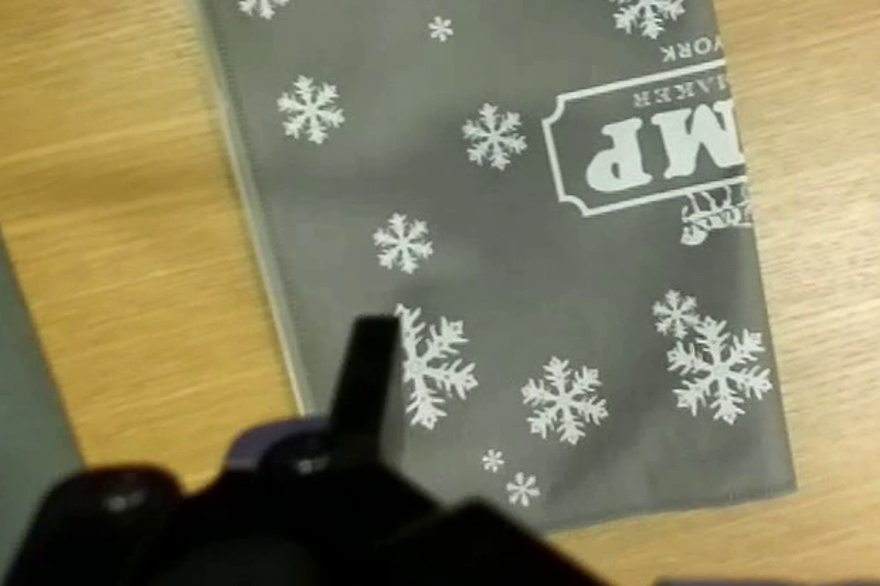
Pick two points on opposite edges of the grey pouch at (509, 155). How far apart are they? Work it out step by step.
Physical size: about 17.6 cm
Edges: (248, 212), (733, 108)
Apparent size = sqrt((733 - 248)^2 + (212 - 108)^2) = 496 px
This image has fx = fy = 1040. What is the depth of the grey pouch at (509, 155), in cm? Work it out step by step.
Distance from the camera = focal length * physical size / apparent size = 1040 * 17.6 / 496 = 36.9 cm
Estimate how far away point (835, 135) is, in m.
0.384
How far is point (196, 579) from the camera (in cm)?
11.0
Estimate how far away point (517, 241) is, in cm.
37.1
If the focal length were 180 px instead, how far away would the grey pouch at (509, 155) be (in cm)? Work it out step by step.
Distance from the camera = focal length * physical size / apparent size = 180 * 17.6 / 496 = 6.4 cm
